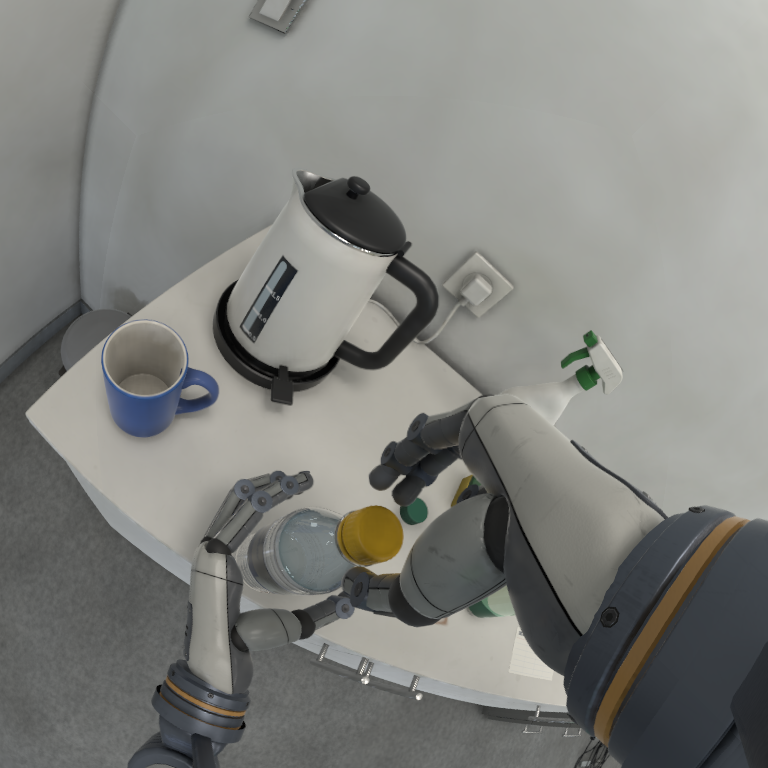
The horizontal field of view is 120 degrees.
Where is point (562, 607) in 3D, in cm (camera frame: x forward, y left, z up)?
(5.8, -3.6, -4.5)

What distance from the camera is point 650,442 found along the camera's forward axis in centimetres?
62.9

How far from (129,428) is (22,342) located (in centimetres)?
110.8

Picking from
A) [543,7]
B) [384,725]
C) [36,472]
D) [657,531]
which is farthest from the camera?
[384,725]

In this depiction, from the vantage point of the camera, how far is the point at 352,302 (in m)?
0.364

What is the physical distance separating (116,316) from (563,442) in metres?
1.051

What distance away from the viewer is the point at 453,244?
0.534 m

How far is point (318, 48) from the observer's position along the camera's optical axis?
377 millimetres

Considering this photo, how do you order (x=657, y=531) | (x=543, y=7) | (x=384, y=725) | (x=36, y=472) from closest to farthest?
(x=657, y=531)
(x=543, y=7)
(x=36, y=472)
(x=384, y=725)

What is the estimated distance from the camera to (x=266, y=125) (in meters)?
0.483

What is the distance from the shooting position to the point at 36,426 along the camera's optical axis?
0.245m

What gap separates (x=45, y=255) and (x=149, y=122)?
569 mm

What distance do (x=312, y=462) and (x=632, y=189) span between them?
0.562 m

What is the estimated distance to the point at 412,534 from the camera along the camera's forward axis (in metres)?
0.444

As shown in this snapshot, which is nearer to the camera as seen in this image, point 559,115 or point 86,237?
point 559,115

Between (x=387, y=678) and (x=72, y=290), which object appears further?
(x=72, y=290)

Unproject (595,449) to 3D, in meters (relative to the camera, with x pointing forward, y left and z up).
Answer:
(0.694, -0.457, -0.142)

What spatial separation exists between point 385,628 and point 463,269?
0.512m

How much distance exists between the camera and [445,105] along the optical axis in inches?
15.63

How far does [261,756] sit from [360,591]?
1.258m

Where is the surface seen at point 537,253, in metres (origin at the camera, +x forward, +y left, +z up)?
(0.495, -0.231, 0.196)

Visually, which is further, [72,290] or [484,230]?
[72,290]

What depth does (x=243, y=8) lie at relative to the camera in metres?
0.337
